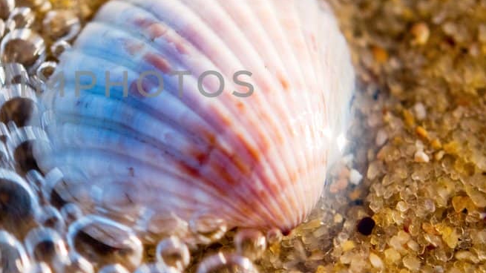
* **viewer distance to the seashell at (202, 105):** 9.5cm.
